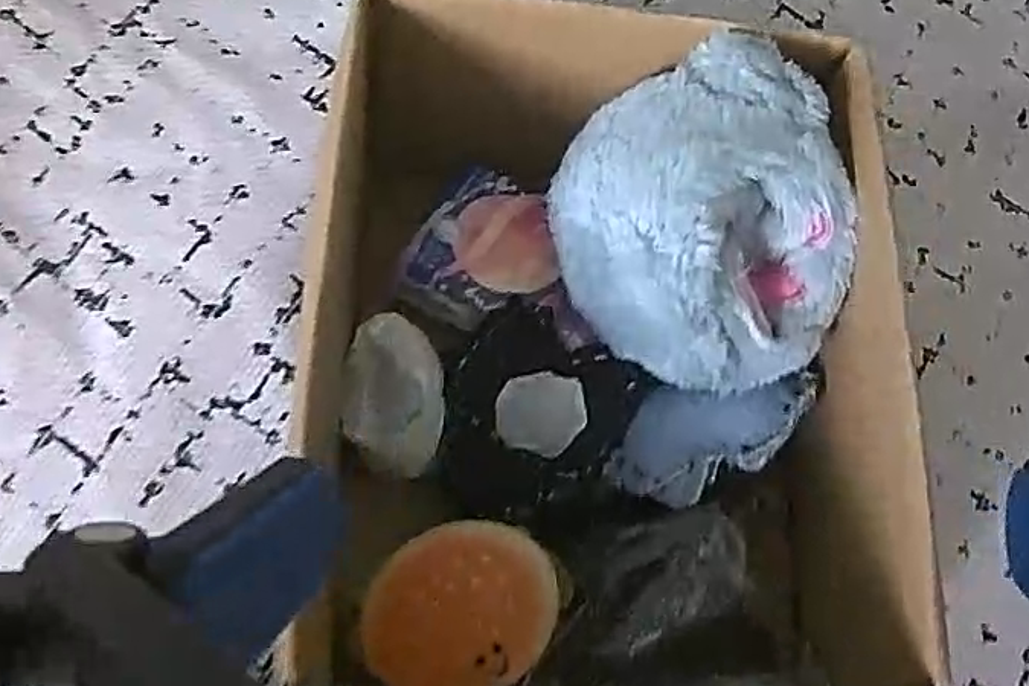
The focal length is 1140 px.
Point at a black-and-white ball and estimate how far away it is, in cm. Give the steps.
Position in the image: (534, 421)
Opposite edges: (448, 384), (608, 458)
Size in the image = sqrt((608 - 448)^2 + (458 - 384)^2) = 176 px
Real size: about 5.1 cm
Distance = focal length * real size / size in the image = 1140 * 5.1 / 176 = 33.0 cm
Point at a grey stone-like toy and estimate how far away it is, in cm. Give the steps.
Position in the image: (392, 398)
Opposite edges: (393, 313), (393, 474)
Size in the image = 474 - 313 = 161 px
Real size: about 4.6 cm
Distance = focal length * real size / size in the image = 1140 * 4.6 / 161 = 32.6 cm
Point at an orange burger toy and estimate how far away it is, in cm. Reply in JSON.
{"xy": [458, 612], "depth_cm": 28.4}
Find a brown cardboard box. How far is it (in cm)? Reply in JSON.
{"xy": [892, 406], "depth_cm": 29.0}
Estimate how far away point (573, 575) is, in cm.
30.3
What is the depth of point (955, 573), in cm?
36.1
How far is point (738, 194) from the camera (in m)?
0.301
